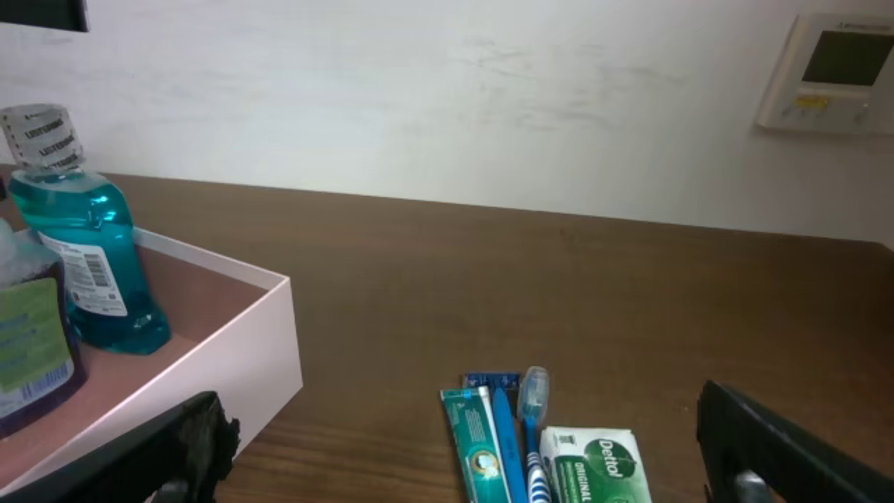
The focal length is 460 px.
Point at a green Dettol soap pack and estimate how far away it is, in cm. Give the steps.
Location: (591, 454)
Opposite edges: (545, 464), (641, 464)
Apparent size = 641 - 545 = 96 px
Actual size: about 5.2 cm
Depth = focal length * actual size / apparent size = 460 * 5.2 / 96 = 24.9 cm
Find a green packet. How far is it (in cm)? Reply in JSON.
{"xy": [467, 403], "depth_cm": 30.6}
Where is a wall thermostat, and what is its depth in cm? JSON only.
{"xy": [830, 91], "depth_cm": 53.4}
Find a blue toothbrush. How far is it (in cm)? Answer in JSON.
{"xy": [535, 384], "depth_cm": 30.6}
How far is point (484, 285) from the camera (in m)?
0.457
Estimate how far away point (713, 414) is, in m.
0.087
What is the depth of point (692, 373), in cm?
36.4
